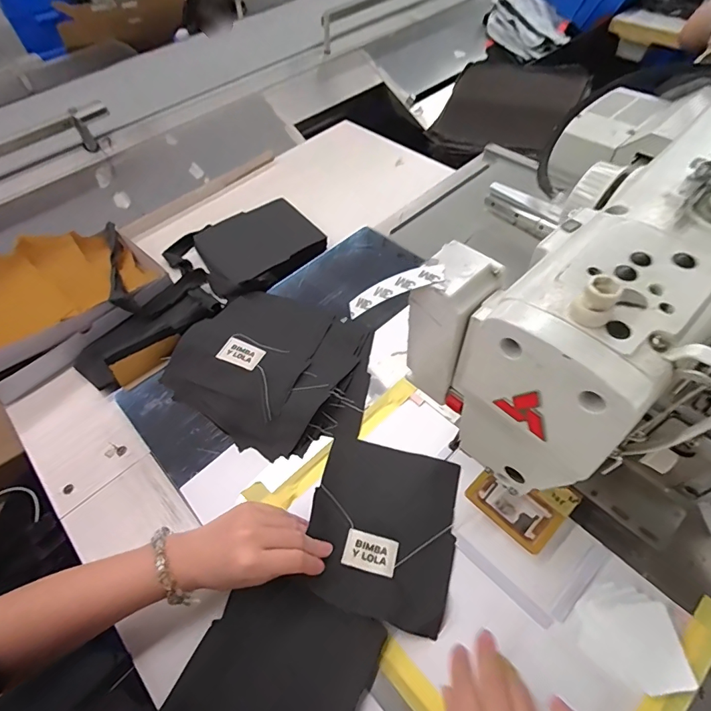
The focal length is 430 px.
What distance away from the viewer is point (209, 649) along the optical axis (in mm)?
375

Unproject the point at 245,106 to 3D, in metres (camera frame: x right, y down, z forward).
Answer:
(-0.287, -0.641, 1.109)

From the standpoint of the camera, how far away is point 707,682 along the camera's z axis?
0.346 meters

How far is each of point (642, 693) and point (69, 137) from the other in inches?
51.42

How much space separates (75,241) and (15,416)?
285 millimetres

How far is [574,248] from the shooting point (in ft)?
0.946

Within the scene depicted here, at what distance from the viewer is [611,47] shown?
1500 millimetres

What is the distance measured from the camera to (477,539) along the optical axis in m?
0.415

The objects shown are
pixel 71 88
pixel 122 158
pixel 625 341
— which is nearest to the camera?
pixel 625 341

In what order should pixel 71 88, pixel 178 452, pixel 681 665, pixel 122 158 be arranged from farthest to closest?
pixel 71 88 > pixel 122 158 > pixel 178 452 > pixel 681 665

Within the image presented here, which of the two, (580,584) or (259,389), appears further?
(259,389)

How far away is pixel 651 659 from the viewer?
34.8cm

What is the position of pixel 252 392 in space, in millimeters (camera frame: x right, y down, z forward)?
(-121, 44, 490)

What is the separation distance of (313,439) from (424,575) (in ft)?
0.583

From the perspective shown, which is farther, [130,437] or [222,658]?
[130,437]

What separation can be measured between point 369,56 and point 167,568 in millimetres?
1503

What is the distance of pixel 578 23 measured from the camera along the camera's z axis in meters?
1.556

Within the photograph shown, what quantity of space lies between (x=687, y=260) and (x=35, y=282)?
29.77 inches

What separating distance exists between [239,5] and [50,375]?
1.659 metres

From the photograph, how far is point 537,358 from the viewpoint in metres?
0.241

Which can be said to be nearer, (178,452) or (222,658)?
(222,658)

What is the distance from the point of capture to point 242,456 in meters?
0.476

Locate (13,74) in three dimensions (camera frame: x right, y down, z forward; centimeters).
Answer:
(-93.4, -76.3, 114.6)
